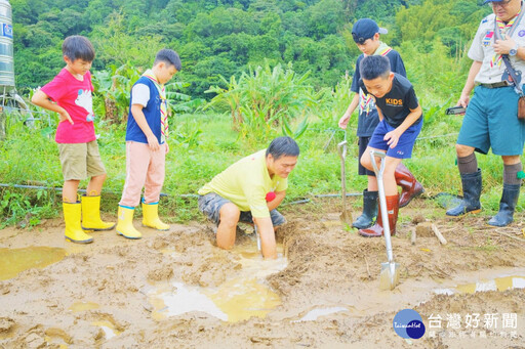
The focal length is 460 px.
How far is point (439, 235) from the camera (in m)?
3.49
